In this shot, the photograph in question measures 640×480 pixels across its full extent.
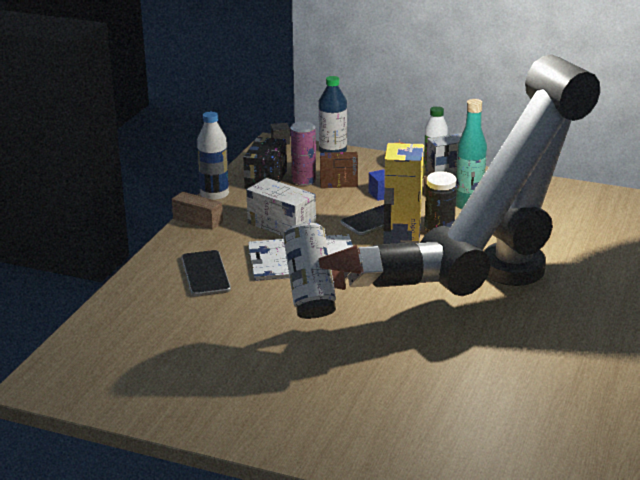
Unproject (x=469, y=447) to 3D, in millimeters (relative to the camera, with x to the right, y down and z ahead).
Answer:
(227, 316, 1854)

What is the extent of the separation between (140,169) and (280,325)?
2.510 meters

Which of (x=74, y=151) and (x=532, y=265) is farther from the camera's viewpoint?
(x=74, y=151)

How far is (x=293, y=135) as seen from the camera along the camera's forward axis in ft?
8.490

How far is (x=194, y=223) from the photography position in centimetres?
248.9

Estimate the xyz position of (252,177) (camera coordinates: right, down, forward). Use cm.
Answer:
(-14.5, -13.4, 261.2)

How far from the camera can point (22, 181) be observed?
376.1 cm

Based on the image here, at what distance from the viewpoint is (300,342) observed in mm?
2110

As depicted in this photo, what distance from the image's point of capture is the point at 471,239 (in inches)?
83.61

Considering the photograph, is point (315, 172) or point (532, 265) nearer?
point (532, 265)

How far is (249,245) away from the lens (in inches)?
94.25

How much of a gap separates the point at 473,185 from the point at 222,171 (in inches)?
20.70

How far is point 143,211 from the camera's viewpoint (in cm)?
426.1

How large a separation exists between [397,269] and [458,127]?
0.953 meters

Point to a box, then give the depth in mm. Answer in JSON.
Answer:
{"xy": [279, 206], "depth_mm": 2417}

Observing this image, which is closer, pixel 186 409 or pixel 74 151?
pixel 186 409

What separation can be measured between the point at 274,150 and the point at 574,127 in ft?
2.404

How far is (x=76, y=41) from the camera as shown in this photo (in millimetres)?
3459
